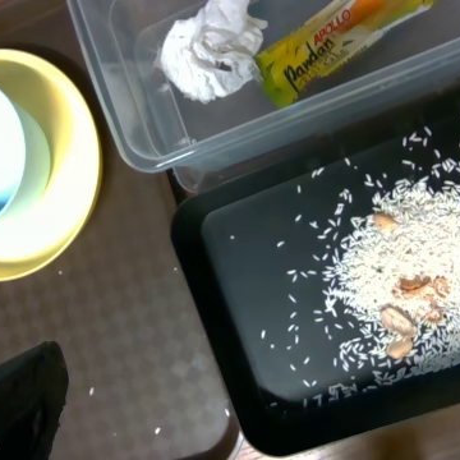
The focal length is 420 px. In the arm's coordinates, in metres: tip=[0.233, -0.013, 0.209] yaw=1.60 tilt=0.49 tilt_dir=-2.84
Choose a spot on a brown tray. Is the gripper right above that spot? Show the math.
Brown tray: pixel (104, 302)
Spot straight below the gripper: (309, 286)
Error right in the picture ≈ -0.165 m
Error up in the picture ≈ -0.016 m
Picture right, in the arm's axes = (cos(yaw), sin(yaw)) = (cos(1.60), sin(1.60)) = (-0.029, 1.000)
Picture up, in the arm's axes = (-sin(yaw), cos(yaw)) = (-1.000, -0.029)
Move = error right × picture right + error up × picture up = -0.165 × (-0.029, 1.000) + (-0.016) × (-1.000, -0.029) = (0.021, -0.165) m
Target = tip + move = (0.233, -0.013) + (0.021, -0.165) = (0.254, -0.178) m
Distance to move = √(0.021² + (-0.165)²) = 0.166 m
Lined up (within 0.02 m)? 0.166 ≥ 0.02, so no
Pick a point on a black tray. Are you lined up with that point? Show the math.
Black tray: pixel (242, 215)
Spot straight below the gripper: (309, 286)
Error right in the picture ≈ -0.051 m
Error up in the picture ≈ 0.053 m
Picture right, in the arm's axes = (cos(yaw), sin(yaw)) = (cos(1.60), sin(1.60)) = (-0.029, 1.000)
Picture up, in the arm's axes = (-sin(yaw), cos(yaw)) = (-1.000, -0.029)
Move = error right × picture right + error up × picture up = -0.051 × (-0.029, 1.000) + 0.053 × (-1.000, -0.029) = (-0.052, -0.053) m
Target = tip + move = (0.233, -0.013) + (-0.052, -0.053) = (0.181, -0.066) m
Distance to move = √((-0.052)² + (-0.053)²) = 0.074 m
Lined up (within 0.02 m)? 0.074 ≥ 0.02, so no
